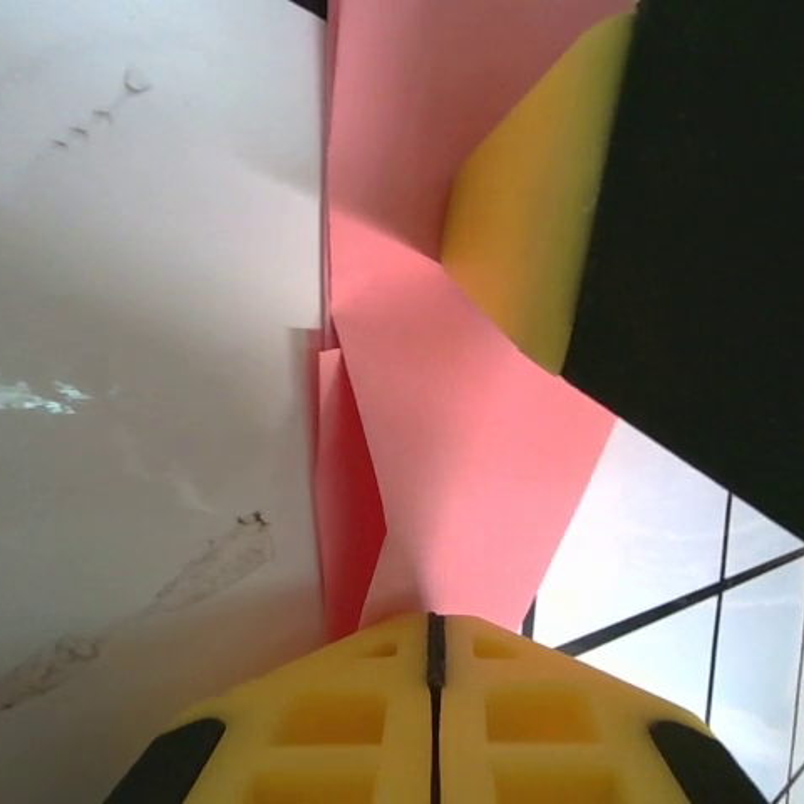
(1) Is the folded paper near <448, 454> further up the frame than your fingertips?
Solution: yes
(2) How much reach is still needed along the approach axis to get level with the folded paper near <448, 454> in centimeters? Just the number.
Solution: 2
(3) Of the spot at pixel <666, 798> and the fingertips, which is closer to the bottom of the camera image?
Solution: the spot at pixel <666, 798>
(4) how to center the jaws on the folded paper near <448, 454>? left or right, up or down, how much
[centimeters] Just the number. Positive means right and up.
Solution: (0, 2)
